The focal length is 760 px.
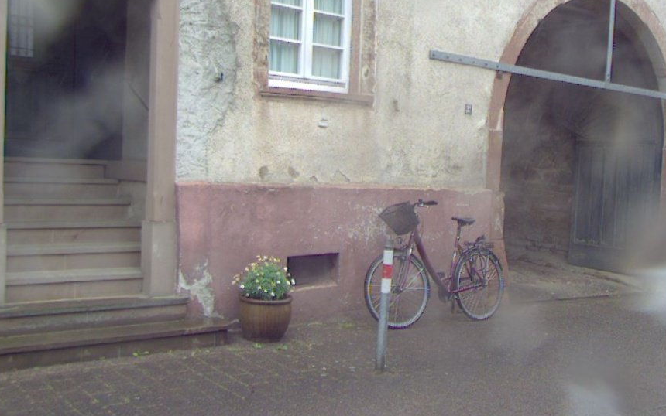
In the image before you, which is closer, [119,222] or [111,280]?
[111,280]

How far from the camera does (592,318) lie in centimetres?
779

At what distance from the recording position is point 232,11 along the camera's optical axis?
644 centimetres

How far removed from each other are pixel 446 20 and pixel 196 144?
3.16 m

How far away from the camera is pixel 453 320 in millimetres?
7634

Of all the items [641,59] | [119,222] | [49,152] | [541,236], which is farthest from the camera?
[541,236]

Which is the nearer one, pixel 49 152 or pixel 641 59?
pixel 49 152

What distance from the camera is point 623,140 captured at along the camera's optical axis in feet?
37.0

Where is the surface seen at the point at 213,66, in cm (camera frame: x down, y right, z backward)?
(-115, -101, -641)

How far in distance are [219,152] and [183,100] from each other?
0.52 meters

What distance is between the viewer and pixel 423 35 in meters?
7.78

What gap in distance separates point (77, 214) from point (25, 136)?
1.09m

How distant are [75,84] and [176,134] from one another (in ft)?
6.29

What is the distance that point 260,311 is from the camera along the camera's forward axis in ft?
20.6

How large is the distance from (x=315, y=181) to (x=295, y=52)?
1.18m

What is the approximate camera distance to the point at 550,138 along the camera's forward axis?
12.6 m

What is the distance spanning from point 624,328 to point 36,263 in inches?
214

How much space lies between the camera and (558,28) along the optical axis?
12.3m

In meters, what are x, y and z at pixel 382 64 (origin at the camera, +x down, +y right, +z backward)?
(-1.35, 0.48, -7.46)

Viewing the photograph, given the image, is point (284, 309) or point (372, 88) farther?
point (372, 88)

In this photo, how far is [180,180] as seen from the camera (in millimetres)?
6226

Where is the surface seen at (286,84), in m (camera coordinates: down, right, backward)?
(-1.06, -0.42, -6.80)

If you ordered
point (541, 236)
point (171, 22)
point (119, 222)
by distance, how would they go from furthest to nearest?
point (541, 236) > point (119, 222) > point (171, 22)
